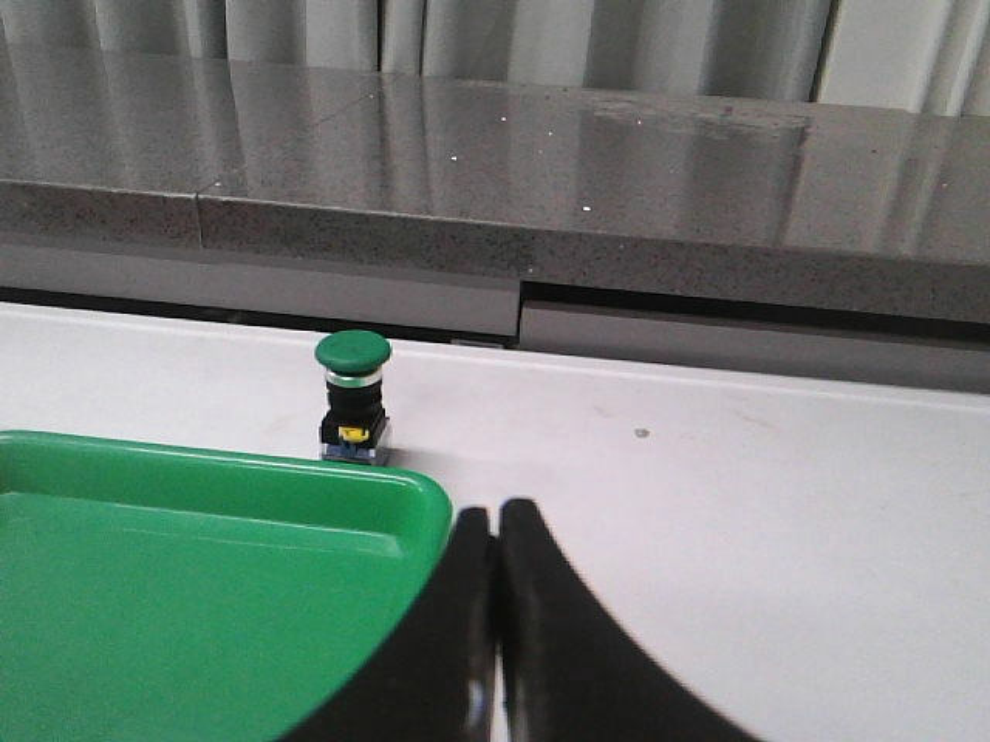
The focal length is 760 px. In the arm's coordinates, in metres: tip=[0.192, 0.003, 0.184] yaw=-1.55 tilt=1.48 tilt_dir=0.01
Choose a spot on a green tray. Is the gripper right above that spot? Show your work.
Green tray: at (194, 594)
Where the gripper would land: below the picture
Error right in the picture: about -0.124 m
Error up in the picture: about 0.164 m
Picture right, in the arm's axes = (cos(yaw), sin(yaw)) = (cos(-1.55), sin(-1.55)) = (0.021, -1.000)
Picture up, in the arm's axes = (-sin(yaw), cos(yaw)) = (1.000, 0.021)
Move = error right * picture right + error up * picture up = -0.124 * (0.021, -1.000) + 0.164 * (1.000, 0.021) = (0.161, 0.127) m
Goal = tip + move = (0.192, 0.003) + (0.161, 0.127) = (0.353, 0.130) m
Length of the move = sqrt(0.161^2 + 0.127^2) = 0.205 m
Lined up (within 0.02 m)? 0.205 >= 0.02, so no
